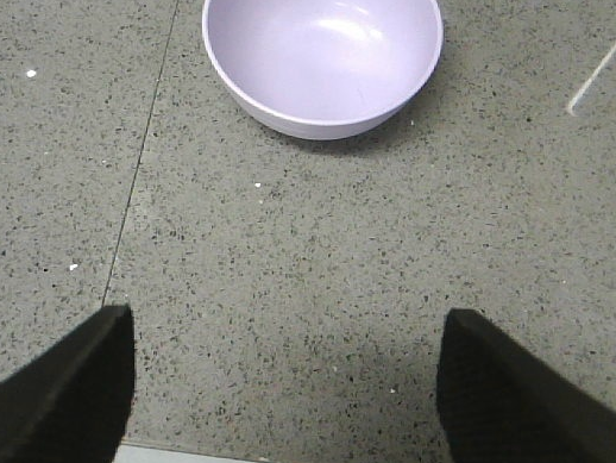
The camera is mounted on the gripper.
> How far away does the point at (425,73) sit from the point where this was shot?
About 31.5 cm
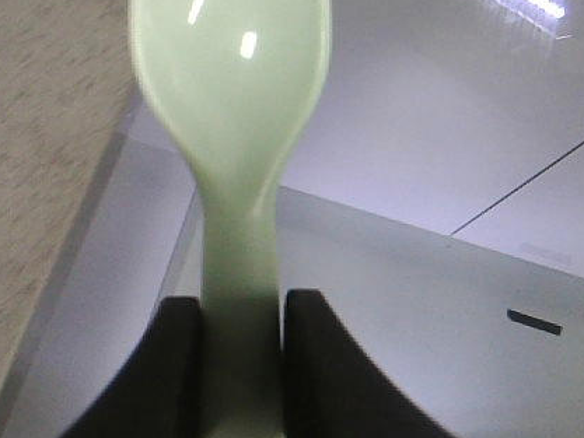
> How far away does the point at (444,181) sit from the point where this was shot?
About 95.5 cm
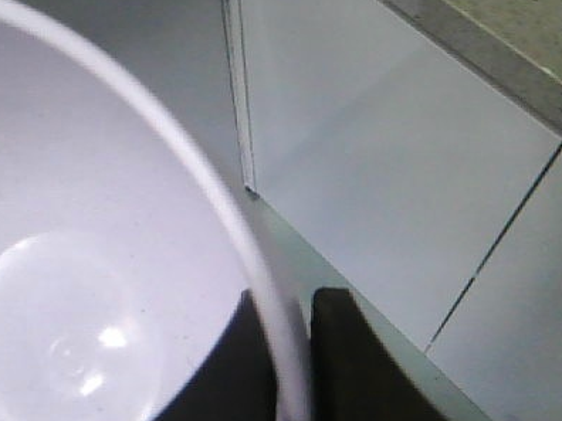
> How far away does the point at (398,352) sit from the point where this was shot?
About 115.0 cm
